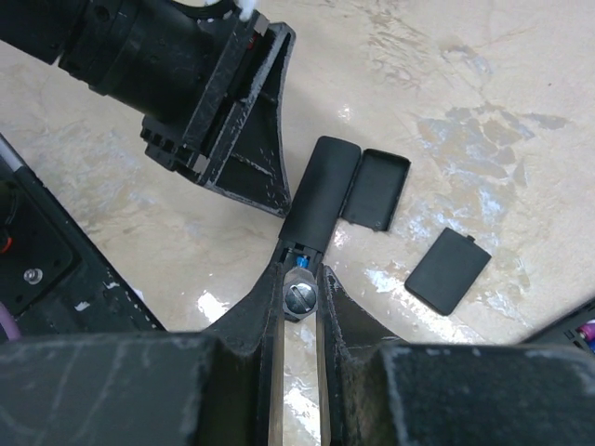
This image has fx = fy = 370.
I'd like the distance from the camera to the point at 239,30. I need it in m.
Approximately 0.180 metres
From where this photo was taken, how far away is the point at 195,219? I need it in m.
Approximately 0.311 metres
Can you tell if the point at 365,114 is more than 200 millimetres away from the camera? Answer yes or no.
Yes
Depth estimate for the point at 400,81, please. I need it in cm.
Approximately 32.4 centimetres
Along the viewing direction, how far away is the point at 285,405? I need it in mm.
Approximately 255 millimetres
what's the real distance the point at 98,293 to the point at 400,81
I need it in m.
Approximately 0.316 metres
